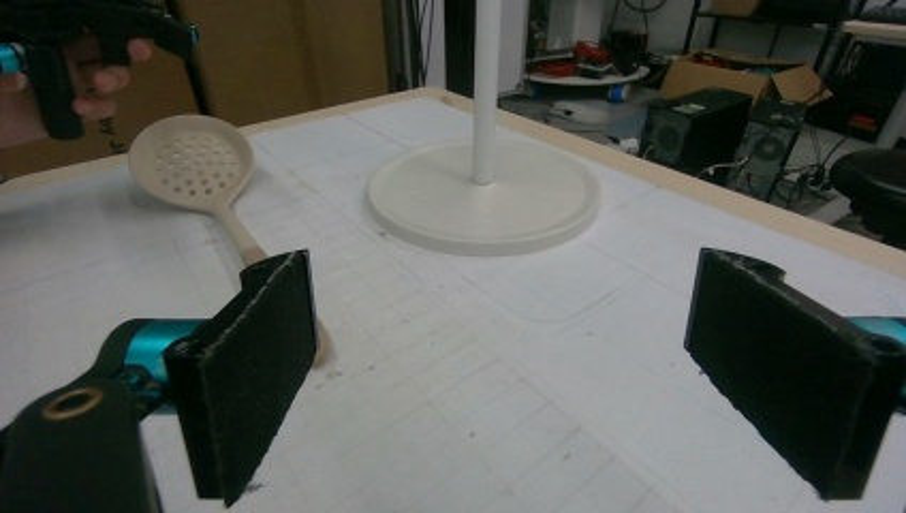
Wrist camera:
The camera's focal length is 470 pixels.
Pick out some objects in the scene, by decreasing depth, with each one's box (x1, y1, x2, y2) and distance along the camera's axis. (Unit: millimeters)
1. cardboard box: [660, 49, 833, 105], 1999 mm
2. cardboard box: [175, 0, 389, 126], 1582 mm
3. black computer tower: [641, 88, 752, 184], 1501 mm
4. black computer tower: [733, 98, 806, 201], 1473 mm
5. black stool: [829, 150, 906, 250], 897 mm
6. beige slotted spoon: [128, 115, 331, 366], 428 mm
7. white round stand: [368, 141, 600, 256], 396 mm

